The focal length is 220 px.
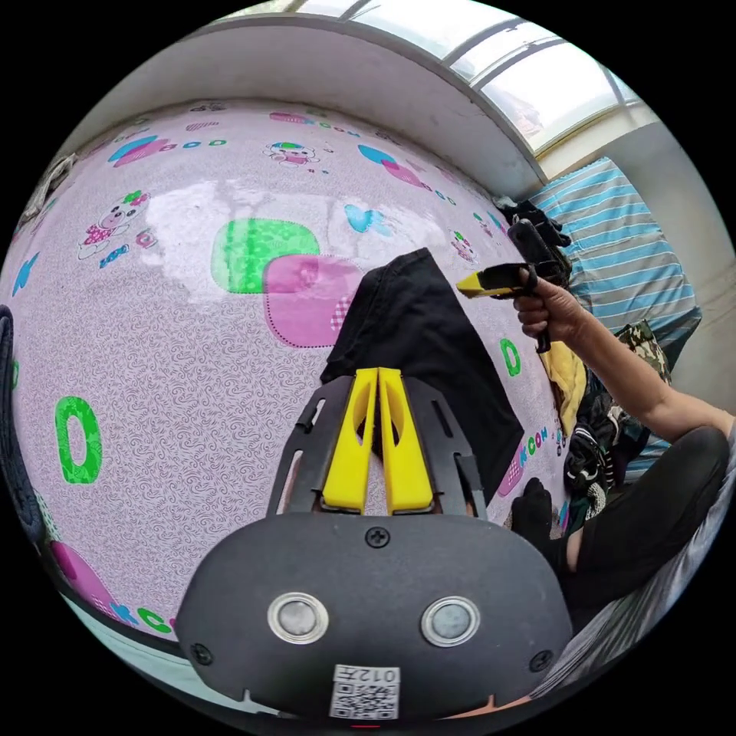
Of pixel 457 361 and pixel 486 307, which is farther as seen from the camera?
pixel 486 307

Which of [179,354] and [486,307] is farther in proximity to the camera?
[486,307]

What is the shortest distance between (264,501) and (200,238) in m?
0.27

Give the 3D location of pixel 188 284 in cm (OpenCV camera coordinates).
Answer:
(-17.1, -8.4, 15.0)

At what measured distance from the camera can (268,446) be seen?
158mm

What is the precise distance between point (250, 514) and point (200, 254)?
0.818 feet

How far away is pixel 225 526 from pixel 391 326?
250 millimetres

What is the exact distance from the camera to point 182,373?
13.6 centimetres

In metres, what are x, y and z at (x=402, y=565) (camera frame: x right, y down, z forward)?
(0.008, 0.047, 0.040)

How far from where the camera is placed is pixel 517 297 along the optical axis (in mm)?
218

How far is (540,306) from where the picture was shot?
0.674 feet

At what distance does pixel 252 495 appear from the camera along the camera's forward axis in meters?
0.14

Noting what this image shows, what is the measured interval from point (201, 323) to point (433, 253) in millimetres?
371

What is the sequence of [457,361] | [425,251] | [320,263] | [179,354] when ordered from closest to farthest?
[179,354] < [320,263] < [457,361] < [425,251]

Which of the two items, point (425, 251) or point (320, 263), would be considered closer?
point (320, 263)

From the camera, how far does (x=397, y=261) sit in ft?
0.90

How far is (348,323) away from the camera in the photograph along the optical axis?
0.22 meters

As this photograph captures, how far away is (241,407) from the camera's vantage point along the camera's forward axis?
0.509 feet

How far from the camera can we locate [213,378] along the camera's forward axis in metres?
0.15

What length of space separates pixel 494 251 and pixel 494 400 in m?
0.52

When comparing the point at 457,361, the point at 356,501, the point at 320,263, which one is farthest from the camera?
the point at 457,361

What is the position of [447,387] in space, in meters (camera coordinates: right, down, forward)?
(0.094, 0.017, 0.251)

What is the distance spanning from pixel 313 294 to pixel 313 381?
9.3 cm
